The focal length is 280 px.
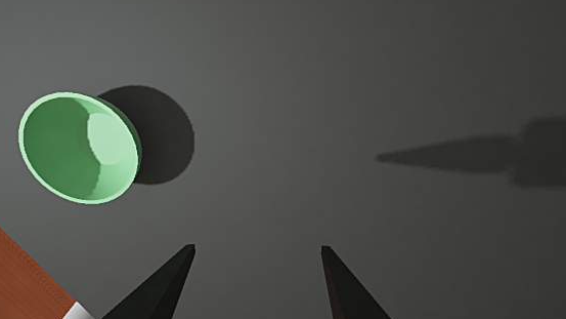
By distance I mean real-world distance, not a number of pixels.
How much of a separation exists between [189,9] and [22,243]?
0.290 m

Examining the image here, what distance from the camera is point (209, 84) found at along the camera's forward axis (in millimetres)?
231

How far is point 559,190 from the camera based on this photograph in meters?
0.281

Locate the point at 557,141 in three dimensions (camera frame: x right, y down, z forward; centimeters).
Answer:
(24.3, -1.6, 26.4)

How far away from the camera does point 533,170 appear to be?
0.895 ft

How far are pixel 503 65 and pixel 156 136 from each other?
298 millimetres

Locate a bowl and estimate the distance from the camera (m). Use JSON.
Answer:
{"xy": [80, 147], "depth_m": 0.240}

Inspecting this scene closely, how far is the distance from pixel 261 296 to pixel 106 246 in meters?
0.172

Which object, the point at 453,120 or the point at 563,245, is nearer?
the point at 453,120

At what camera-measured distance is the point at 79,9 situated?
0.207m

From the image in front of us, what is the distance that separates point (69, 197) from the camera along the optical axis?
0.720ft

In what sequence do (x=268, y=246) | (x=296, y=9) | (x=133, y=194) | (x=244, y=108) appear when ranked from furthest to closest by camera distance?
(x=268, y=246)
(x=133, y=194)
(x=244, y=108)
(x=296, y=9)

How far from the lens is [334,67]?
9.13 inches

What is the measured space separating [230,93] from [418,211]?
0.211m

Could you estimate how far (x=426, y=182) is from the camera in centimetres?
27.2

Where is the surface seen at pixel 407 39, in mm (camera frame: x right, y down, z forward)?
(99, -95, 228)

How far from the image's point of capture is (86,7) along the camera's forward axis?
0.680 ft

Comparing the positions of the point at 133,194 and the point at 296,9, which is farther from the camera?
the point at 133,194
